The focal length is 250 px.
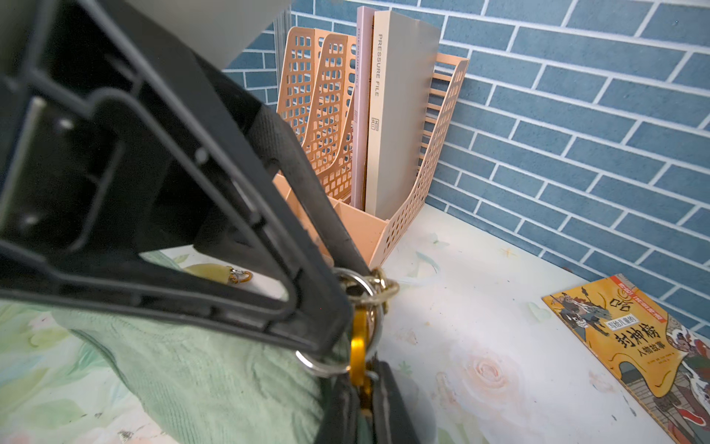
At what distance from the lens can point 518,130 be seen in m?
0.472

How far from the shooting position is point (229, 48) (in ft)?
0.240

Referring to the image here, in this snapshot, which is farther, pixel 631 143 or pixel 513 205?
pixel 513 205

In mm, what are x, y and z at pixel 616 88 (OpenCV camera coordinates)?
(393, -202, 378)

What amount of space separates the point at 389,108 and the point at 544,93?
0.316 meters

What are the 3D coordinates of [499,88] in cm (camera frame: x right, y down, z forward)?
(26.0, -24.4, 46.2)

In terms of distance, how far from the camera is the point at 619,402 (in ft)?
1.018

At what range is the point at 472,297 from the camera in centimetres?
40.8

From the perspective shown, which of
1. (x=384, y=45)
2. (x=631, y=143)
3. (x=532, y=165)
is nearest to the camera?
(x=384, y=45)

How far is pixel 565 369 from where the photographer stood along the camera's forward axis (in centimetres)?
33.5

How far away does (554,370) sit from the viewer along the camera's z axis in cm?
33.1

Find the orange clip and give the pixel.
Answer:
[358,351]

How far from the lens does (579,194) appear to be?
0.457 m

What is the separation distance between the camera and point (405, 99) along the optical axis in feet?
1.151

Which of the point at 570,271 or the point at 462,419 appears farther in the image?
the point at 570,271

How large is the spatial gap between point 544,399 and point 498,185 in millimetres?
369

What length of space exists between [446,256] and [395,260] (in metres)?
0.104

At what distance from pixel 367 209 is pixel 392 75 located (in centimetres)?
16.7
